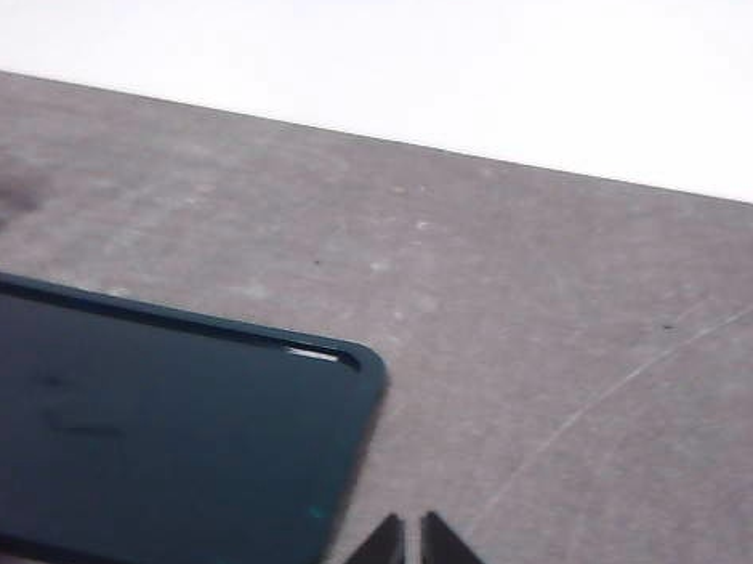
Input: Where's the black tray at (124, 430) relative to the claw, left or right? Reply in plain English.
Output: To center on the black tray at (124, 430), the arm must translate left.
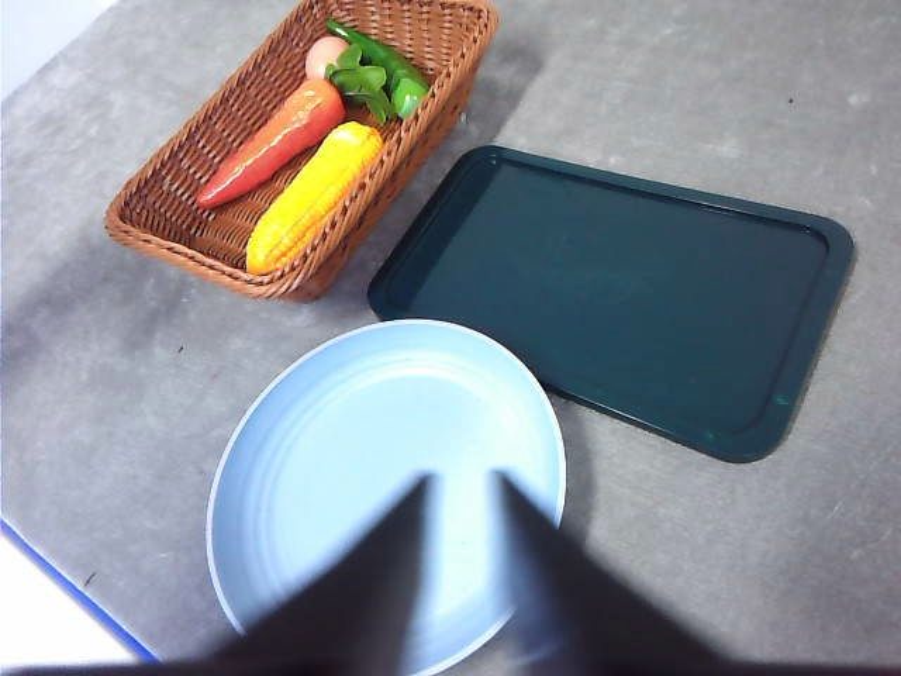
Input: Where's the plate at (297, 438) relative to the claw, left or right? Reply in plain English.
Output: To center on the plate at (297, 438), the arm must translate left.
